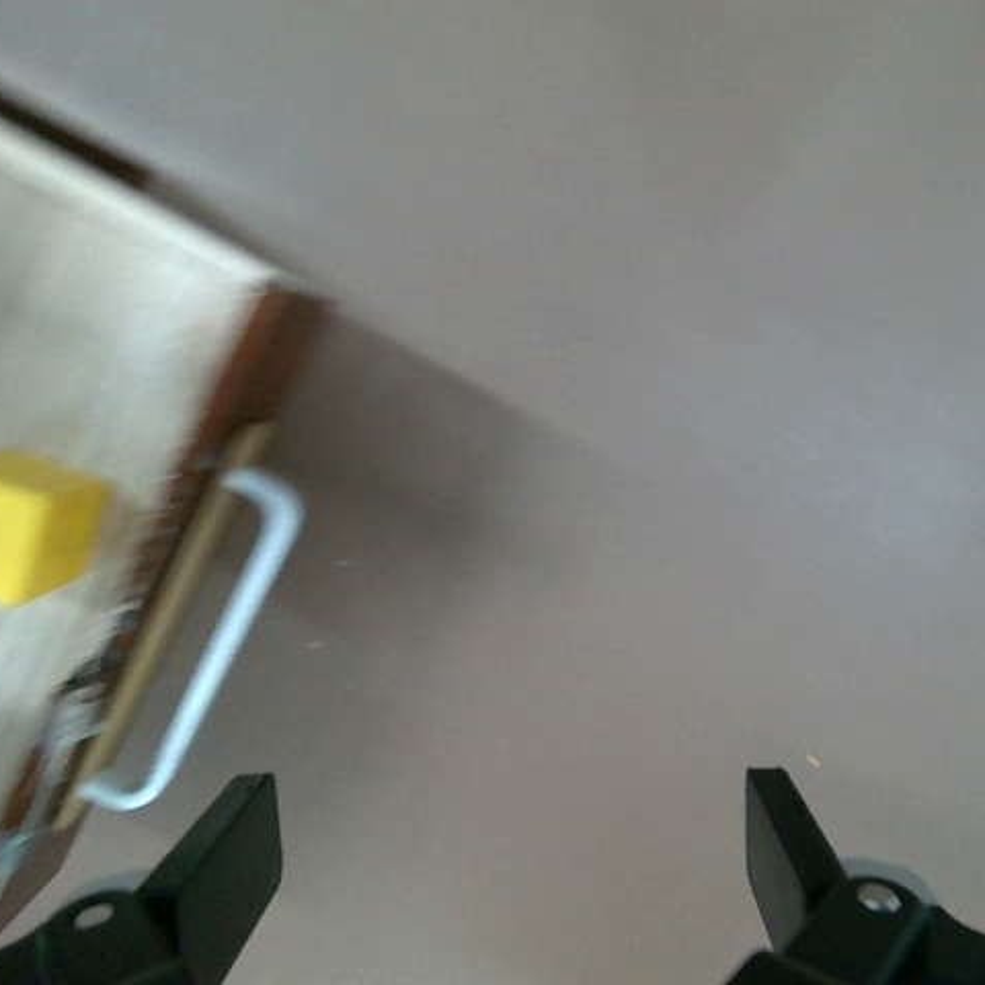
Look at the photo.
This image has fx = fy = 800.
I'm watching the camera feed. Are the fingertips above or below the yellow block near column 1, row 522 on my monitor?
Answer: below
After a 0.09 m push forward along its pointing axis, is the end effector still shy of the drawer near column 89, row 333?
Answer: yes
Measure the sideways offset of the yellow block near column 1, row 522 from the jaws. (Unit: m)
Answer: 0.212 m left
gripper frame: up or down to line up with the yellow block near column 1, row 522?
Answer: up
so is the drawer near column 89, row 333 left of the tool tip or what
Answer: yes
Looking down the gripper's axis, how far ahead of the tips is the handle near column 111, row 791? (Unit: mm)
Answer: 180 mm
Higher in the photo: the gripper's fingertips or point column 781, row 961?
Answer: the gripper's fingertips
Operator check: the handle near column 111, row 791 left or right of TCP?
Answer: left
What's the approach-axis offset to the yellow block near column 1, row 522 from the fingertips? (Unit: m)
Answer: 0.155 m
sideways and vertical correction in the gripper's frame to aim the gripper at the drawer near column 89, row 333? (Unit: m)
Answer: 0.199 m left and 0.110 m up
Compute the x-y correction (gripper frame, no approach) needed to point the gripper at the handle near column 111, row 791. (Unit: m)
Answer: 0.190 m left and 0.094 m down
